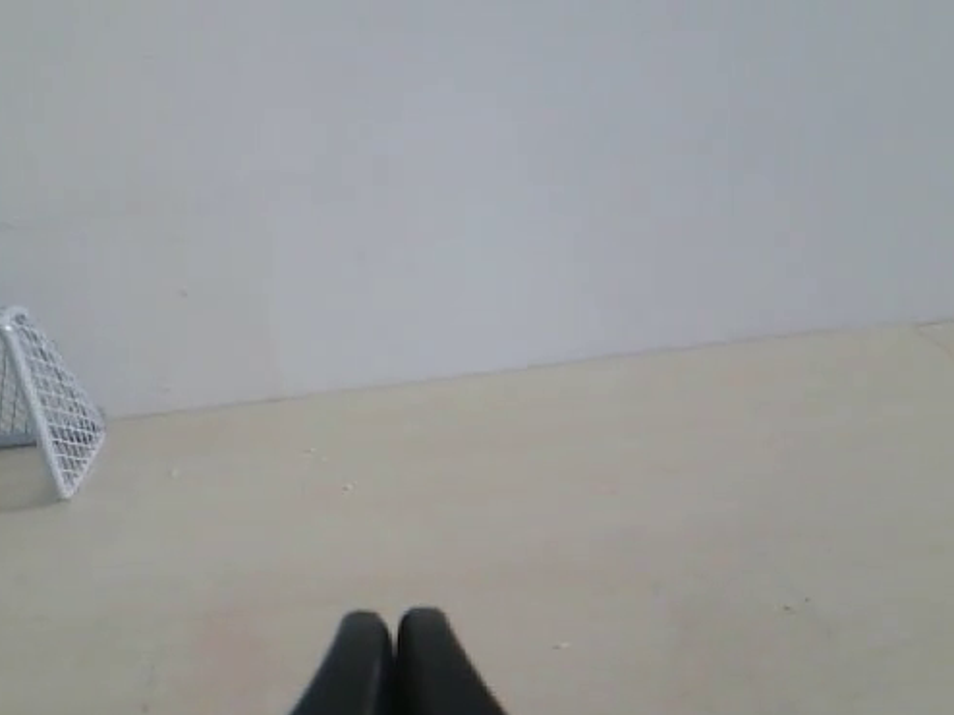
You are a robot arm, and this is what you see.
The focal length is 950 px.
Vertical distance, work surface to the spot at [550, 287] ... 0.061 m.
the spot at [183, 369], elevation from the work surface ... 0.033 m.
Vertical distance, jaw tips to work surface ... 0.208 m.
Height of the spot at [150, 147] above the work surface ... 0.188 m.
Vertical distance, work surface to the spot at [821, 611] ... 0.000 m.
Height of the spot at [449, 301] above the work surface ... 0.060 m.
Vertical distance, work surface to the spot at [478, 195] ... 0.131 m.
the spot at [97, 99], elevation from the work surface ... 0.221 m.
